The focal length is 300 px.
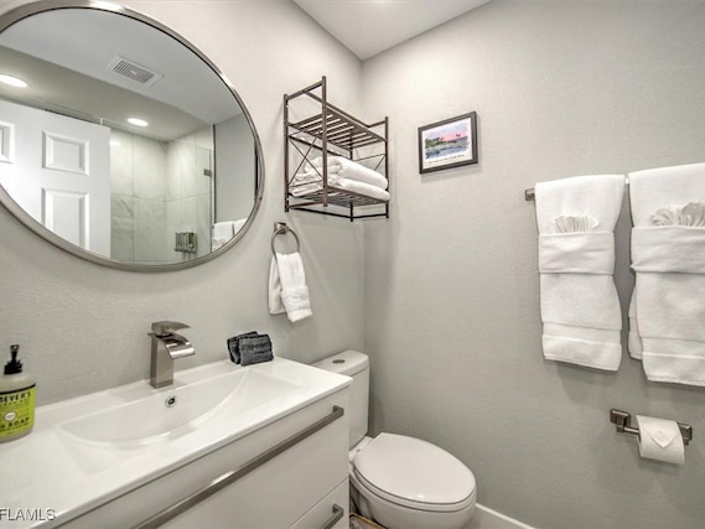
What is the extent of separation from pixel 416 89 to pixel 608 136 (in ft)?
2.94

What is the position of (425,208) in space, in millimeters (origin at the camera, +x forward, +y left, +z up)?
(1537, -379, 286)

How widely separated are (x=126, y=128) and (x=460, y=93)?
1358 mm

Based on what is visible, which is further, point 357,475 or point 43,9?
point 357,475

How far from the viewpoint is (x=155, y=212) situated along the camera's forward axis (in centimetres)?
100

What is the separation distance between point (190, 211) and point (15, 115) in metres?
0.43

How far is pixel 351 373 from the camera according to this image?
1.40m

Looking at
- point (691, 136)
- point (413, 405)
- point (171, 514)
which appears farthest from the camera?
point (413, 405)

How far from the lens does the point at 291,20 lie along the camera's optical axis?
1408 millimetres

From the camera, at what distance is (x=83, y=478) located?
1.73 feet

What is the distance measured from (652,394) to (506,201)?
876 millimetres

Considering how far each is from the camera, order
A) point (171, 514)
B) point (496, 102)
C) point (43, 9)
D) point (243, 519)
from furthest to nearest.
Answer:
point (496, 102), point (43, 9), point (243, 519), point (171, 514)

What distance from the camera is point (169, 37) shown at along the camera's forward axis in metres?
1.01

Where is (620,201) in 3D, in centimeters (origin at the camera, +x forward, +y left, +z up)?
(102, -94, 22)

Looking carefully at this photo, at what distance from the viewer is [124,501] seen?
20.2 inches

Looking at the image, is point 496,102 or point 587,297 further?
point 496,102

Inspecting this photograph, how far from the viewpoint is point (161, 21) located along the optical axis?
0.99 meters

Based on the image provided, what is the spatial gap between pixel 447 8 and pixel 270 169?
44.1 inches

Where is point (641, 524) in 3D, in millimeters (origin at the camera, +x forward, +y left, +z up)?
(1034, -1032, -928)

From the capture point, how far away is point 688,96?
97 cm

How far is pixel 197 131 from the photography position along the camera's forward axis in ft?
3.61

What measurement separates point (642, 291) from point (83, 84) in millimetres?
1810

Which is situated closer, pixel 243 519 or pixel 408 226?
pixel 243 519
